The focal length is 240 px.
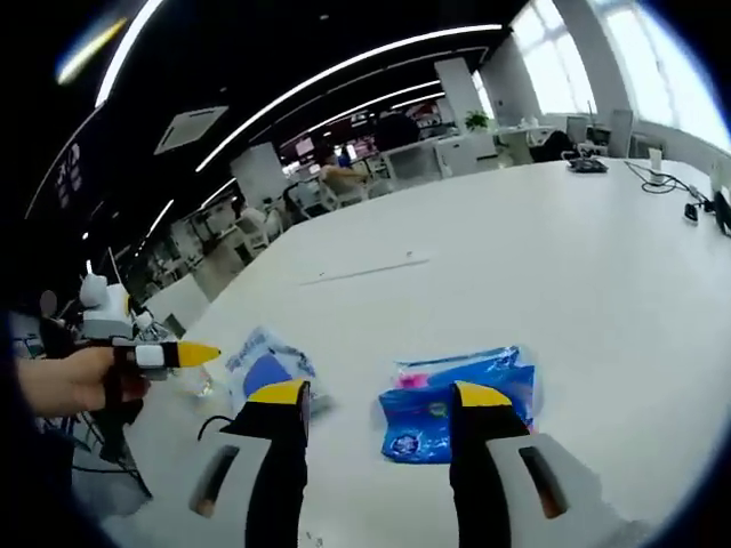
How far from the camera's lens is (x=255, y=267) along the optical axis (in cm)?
83.7

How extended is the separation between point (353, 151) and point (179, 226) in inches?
175.05

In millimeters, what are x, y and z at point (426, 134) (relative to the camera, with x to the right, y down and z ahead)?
(1166, -3377, 4837)

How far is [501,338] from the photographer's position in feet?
0.754

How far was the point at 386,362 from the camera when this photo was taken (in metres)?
0.267

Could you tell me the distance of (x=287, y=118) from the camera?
450.8 centimetres

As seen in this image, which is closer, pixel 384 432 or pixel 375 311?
pixel 384 432

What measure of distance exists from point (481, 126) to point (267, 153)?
4736 mm

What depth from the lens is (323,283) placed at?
1.625 ft

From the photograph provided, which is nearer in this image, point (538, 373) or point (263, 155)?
point (538, 373)

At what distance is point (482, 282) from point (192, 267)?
20.050ft

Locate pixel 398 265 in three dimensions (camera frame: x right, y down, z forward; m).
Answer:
(0.039, -0.024, 0.445)

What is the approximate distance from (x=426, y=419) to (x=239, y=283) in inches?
30.79

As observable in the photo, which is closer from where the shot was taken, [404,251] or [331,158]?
[404,251]

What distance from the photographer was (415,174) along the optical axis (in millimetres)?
1797

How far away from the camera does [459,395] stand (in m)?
0.088

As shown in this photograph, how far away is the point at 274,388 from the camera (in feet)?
0.297
